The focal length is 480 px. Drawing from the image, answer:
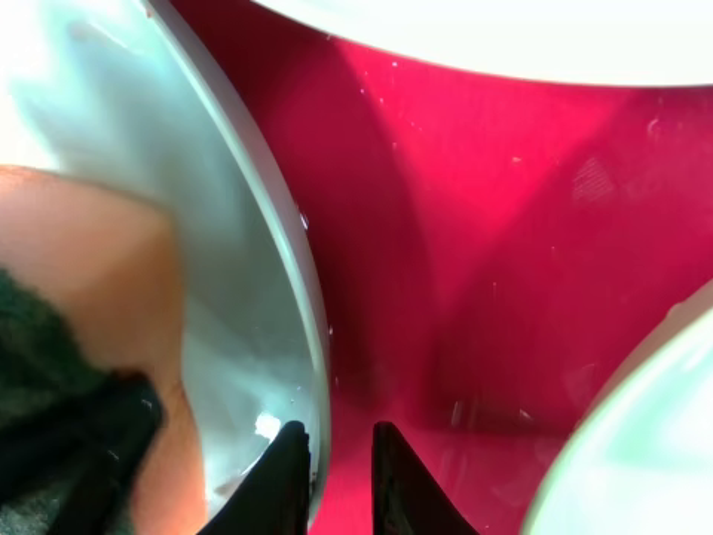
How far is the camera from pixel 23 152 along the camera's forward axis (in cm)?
10.1

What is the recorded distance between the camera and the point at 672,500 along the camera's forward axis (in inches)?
3.56

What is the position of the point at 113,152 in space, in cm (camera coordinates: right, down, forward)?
(-4.7, -2.2, 9.2)

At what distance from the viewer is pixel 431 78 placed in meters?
0.07

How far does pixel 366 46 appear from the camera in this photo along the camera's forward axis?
72 mm

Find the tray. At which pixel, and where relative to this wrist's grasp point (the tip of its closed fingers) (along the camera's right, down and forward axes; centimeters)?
(259, 345), offset (-1.7, -1.8, 0.7)

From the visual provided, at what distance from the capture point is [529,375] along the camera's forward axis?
92mm

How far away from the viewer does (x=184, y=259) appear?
0.10 meters

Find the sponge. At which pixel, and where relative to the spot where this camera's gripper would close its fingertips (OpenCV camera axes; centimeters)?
[34,283], offset (-4.5, -3.2, -2.4)

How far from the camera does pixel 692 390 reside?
0.08m

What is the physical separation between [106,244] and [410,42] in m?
0.06

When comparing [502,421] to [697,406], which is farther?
[502,421]

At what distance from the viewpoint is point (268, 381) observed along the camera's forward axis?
105 millimetres

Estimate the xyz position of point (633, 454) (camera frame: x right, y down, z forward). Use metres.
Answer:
(0.049, 0.033, 0.087)

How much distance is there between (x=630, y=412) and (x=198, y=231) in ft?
0.27

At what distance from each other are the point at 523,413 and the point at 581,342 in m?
0.02

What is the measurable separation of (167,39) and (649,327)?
92mm

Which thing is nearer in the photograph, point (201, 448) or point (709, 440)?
point (709, 440)

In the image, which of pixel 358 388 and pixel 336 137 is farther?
pixel 358 388
